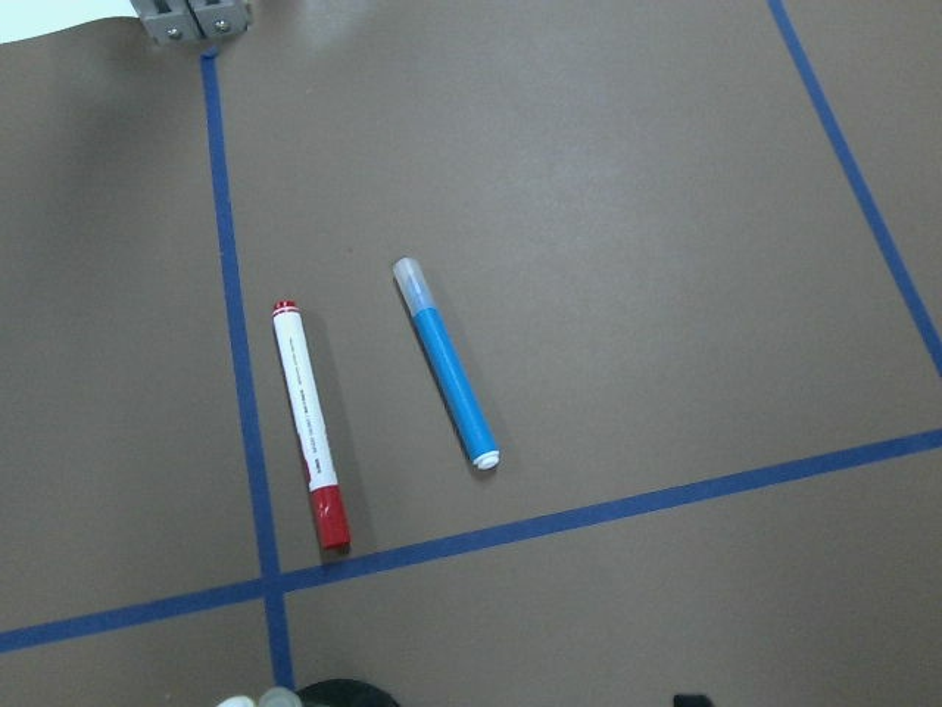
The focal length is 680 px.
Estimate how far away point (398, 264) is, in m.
0.404
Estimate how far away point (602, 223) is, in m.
0.422
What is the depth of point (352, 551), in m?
0.358
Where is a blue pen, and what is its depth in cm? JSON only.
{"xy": [482, 449], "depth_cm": 36.2}
